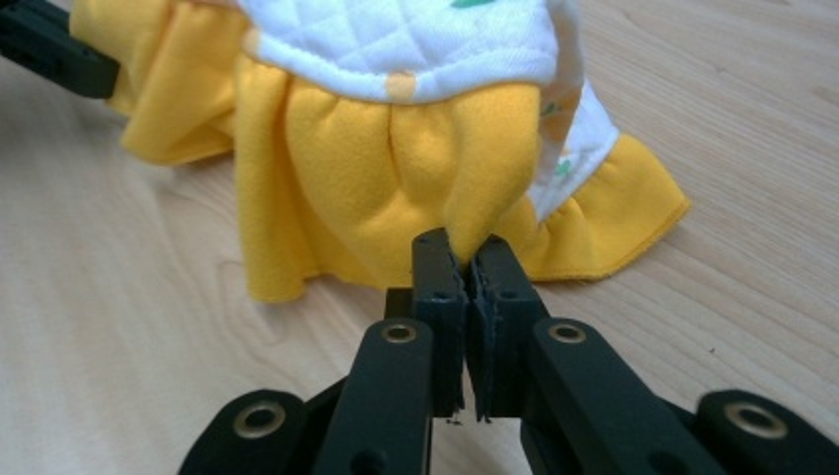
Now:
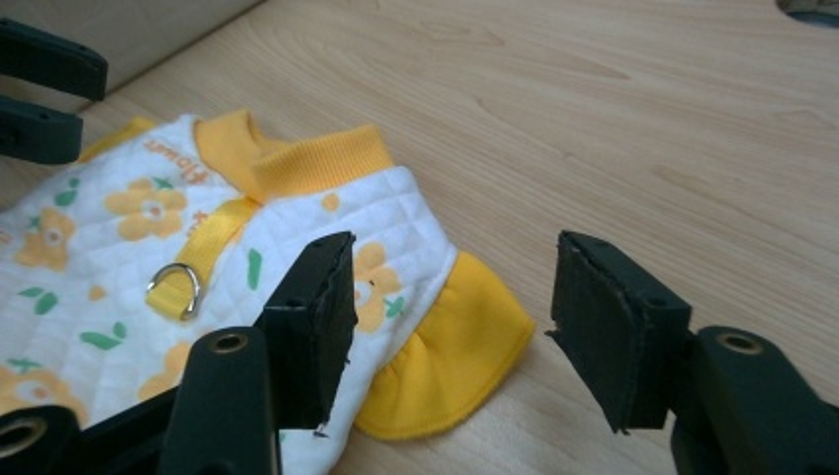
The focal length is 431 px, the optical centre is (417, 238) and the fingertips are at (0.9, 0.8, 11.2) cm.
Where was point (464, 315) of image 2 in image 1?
[620, 188]
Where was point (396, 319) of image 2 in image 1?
[562, 179]
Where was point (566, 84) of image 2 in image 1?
[721, 5]
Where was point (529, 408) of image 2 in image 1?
[679, 274]
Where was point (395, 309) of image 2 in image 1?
[562, 170]
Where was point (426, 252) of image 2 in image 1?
[591, 126]
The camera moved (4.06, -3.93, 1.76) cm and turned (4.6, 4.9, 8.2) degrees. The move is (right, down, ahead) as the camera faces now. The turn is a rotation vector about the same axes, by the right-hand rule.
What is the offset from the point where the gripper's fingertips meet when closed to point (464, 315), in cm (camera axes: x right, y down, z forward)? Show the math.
Match in image 1: (620, 188)
Lens distortion: small
Without the rotation = (620, 188) rotated by (-4.6, -4.9, -8.2) degrees = (569, 199)
Shift in y = 199 - 315 = -116 px
Pixels from centre = 199 - 238 = -39 px
Depth = (focal length * move down - pixels from centre * move ahead) / shift = (431 * (-3.93) - (-39) * 1.76) / (-116) = (-1693.83 - (-68.64)) / (-116) = -1625.19 / (-116) = 14.0 cm
Right of the camera = (x - centre x) * depth / focal length = (464 - 417) * 14.0 / 431 = 1.5 cm
Down from the camera = (y - centre y) * depth / focal length = (315 - 238) * 14.0 / 431 = 2.5 cm
From the fingertips = (right, down, depth) - fingertips = (1.5, 2.5, 14.0) - (0.9, 0.8, 11.2) = (0.6, 1.7, 2.8) cm
Would the fingertips close on that exact spot? no
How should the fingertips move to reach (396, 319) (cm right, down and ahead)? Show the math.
Match in image 1: (562, 179)
Lens distortion: small
Without the rotation = (562, 179) rotated by (-4.6, -4.9, -8.2) degrees = (514, 198)
Shift in y = 198 - 319 = -121 px
Pixels from centre = 198 - 238 = -40 px
Depth = (focal length * move down - pixels from centre * move ahead) / shift = (431 * (-3.93) - (-40) * 1.76) / (-121) = (-1693.83 - (-70.4)) / (-121) = -1623.43 / (-121) = 13.4 cm
Right of the camera = (x - centre x) * depth / focal length = (396 - 417) * 13.4 / 431 = -0.7 cm
Down from the camera = (y - centre y) * depth / focal length = (319 - 238) * 13.4 / 431 = 2.5 cm
From the fingertips = (right, down, depth) - fingertips = (-0.7, 2.5, 13.4) - (0.9, 0.8, 11.2) = (-1.6, 1.7, 2.2) cm
Would the fingertips close on that exact spot? no
